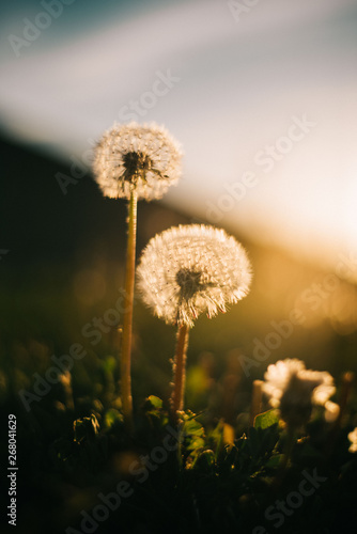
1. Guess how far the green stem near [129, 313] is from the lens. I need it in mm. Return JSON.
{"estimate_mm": 193}
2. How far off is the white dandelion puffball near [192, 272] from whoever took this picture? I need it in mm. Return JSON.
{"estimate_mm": 208}
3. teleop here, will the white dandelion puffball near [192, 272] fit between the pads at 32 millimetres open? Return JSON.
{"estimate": false}
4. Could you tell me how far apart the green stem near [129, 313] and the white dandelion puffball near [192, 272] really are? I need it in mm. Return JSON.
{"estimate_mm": 34}
